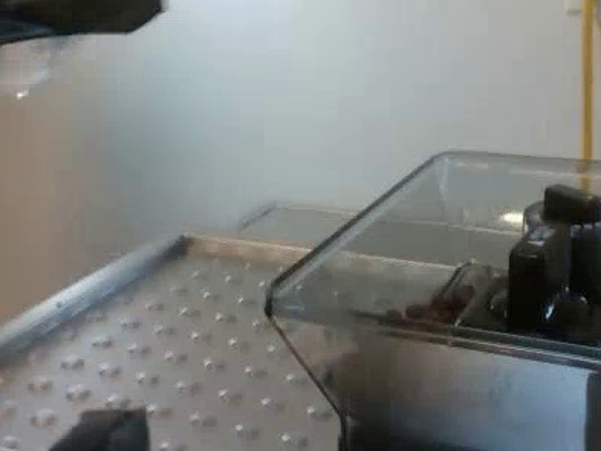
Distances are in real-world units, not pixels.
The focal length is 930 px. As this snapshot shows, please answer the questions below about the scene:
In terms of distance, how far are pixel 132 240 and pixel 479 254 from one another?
1.07 meters

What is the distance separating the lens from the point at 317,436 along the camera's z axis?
0.31 metres

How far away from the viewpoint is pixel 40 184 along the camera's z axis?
1444 mm

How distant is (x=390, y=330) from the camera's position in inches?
10.01

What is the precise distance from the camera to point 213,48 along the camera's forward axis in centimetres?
124.7

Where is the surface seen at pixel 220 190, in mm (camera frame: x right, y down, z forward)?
(-111, -49, 1312)

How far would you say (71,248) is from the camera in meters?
1.47

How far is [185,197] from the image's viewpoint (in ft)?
4.40

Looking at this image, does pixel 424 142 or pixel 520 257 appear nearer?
pixel 520 257

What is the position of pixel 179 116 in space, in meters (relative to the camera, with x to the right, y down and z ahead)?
(-0.166, -0.149, 1.303)

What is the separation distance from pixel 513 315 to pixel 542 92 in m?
0.84

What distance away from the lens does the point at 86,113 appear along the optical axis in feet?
4.49

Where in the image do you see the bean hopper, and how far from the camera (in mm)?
[542, 254], 283 mm

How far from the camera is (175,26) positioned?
1.26m

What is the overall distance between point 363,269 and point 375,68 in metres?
0.86

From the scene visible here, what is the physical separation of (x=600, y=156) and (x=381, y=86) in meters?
0.28

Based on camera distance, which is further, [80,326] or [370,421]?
[80,326]

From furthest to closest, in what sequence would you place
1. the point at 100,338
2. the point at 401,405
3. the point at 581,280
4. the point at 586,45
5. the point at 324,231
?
the point at 586,45 > the point at 324,231 > the point at 100,338 > the point at 581,280 > the point at 401,405
